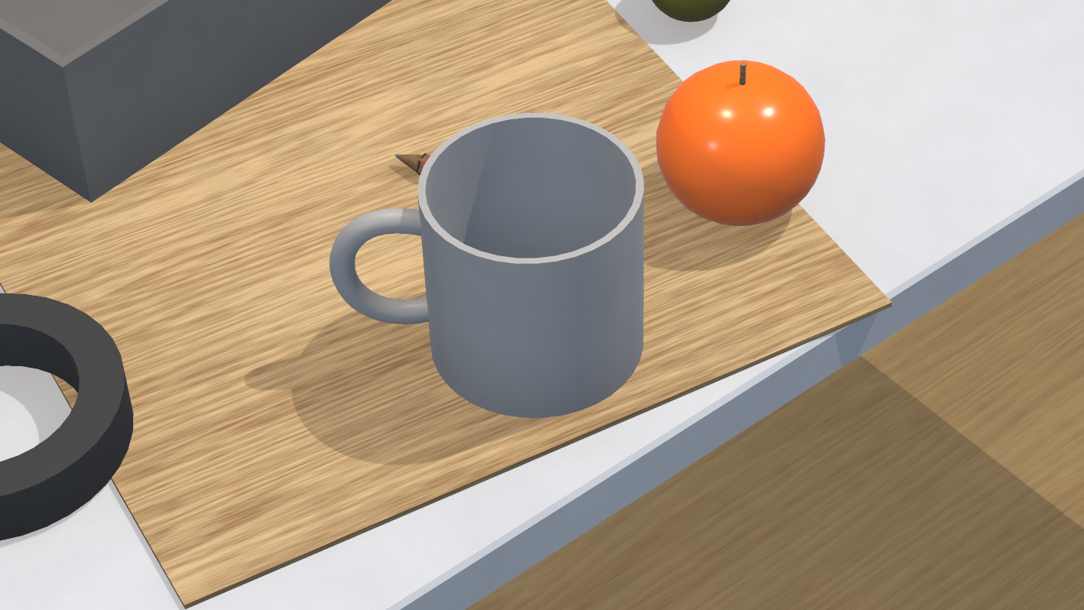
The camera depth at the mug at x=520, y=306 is 92 centimeters.
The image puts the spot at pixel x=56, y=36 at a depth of 114 centimeters.
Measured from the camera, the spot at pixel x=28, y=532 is 93 centimeters away.
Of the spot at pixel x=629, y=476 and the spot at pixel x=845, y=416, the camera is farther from the spot at pixel x=845, y=416.
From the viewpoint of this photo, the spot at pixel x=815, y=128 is 101 centimeters away.
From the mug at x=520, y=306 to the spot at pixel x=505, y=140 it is 8 centimeters.
